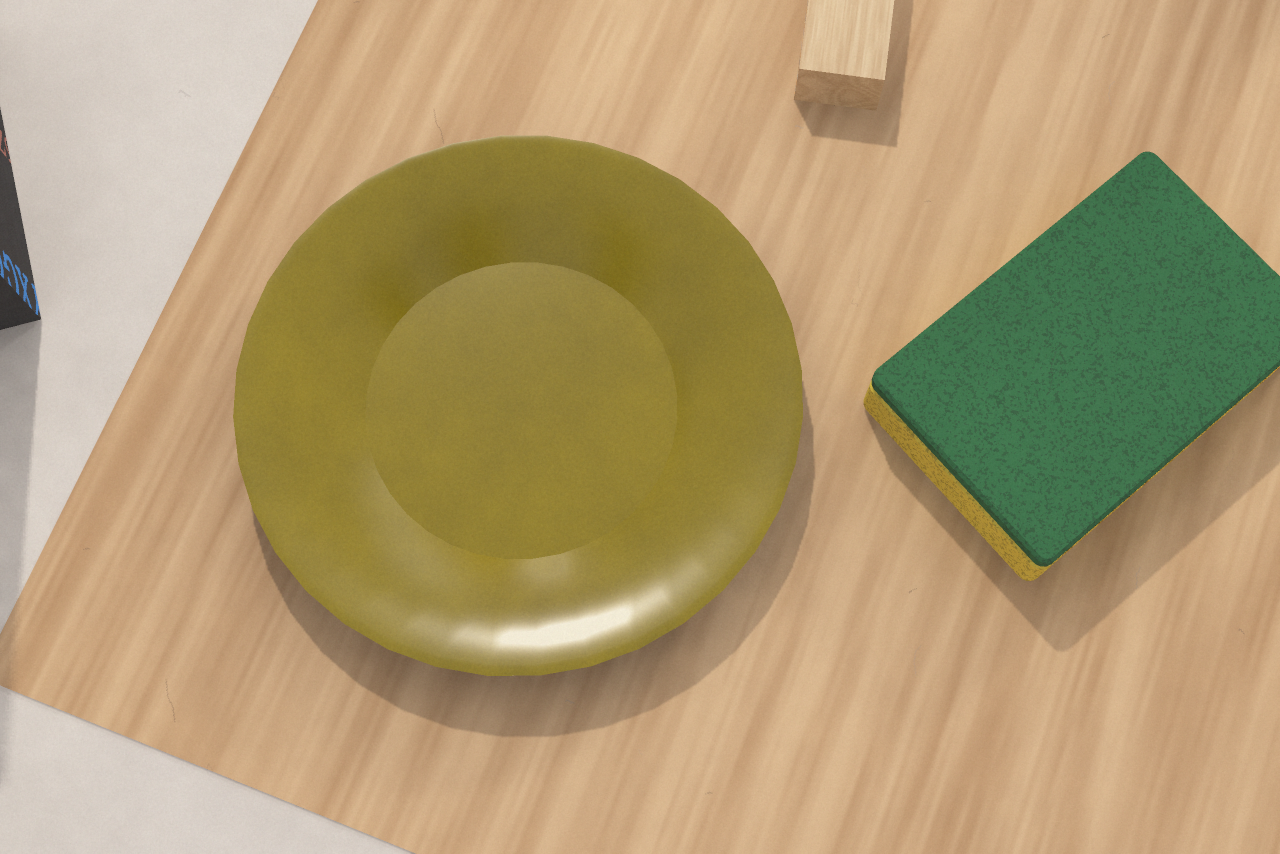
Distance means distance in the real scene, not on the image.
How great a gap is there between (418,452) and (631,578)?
71 mm

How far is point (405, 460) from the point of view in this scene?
0.491m

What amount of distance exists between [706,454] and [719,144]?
0.100 meters

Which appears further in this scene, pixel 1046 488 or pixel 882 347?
pixel 882 347

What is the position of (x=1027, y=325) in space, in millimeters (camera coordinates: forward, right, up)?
(481, 106, 28)

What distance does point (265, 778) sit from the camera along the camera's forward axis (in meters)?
0.469

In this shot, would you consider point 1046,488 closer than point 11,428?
Yes

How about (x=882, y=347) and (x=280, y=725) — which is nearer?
(x=280, y=725)

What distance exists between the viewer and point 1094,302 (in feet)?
1.584

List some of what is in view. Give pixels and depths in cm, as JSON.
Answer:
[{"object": "sponge", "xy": [1084, 364], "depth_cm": 47.8}]

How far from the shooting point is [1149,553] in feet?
1.599

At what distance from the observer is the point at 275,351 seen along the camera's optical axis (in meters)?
0.489

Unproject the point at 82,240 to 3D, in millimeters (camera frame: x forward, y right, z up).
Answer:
(516, -164, 55)

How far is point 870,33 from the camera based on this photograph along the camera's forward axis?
514 millimetres

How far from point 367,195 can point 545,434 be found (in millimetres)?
86

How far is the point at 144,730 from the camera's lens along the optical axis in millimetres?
473

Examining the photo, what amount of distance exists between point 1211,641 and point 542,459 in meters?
0.191

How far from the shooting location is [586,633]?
1.529ft
